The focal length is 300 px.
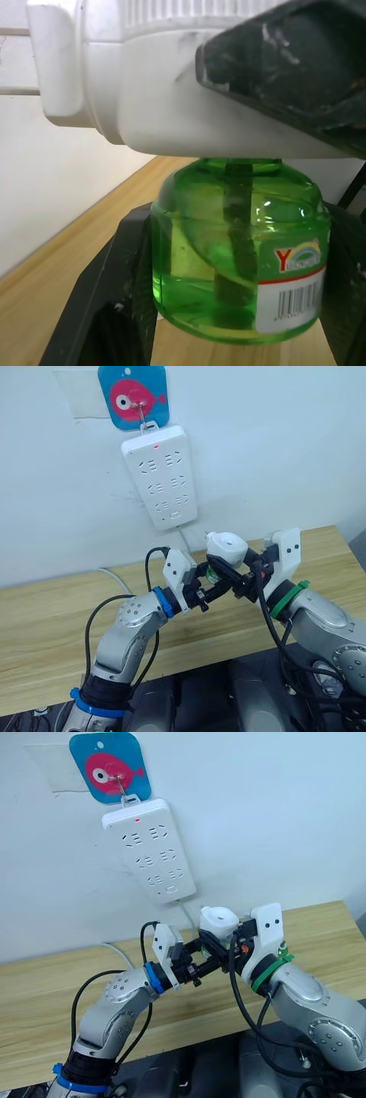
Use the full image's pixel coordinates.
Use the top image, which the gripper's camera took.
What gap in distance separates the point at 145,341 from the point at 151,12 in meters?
0.067

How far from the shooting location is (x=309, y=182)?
6.8 centimetres

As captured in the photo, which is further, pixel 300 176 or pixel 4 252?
pixel 4 252

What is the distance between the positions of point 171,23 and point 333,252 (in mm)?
59

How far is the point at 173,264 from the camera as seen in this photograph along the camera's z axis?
0.221ft

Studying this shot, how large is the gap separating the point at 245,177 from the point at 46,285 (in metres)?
0.232

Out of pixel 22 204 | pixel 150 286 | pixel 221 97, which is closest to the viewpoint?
pixel 221 97

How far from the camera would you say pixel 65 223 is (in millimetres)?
303

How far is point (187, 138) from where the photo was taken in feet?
0.181

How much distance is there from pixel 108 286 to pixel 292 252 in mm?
38

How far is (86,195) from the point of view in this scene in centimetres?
32.3

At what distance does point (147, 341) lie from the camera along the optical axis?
0.067 metres

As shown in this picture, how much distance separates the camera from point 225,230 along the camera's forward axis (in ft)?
0.203

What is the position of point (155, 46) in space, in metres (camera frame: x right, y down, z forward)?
(-0.005, -0.024, 0.053)

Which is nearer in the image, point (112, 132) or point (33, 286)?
point (112, 132)

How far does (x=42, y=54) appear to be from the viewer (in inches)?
2.37

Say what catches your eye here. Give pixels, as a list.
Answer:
- green liquid bottle (239, 247)

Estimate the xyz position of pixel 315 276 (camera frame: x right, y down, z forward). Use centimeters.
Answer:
(2.9, 2.0, 6.3)
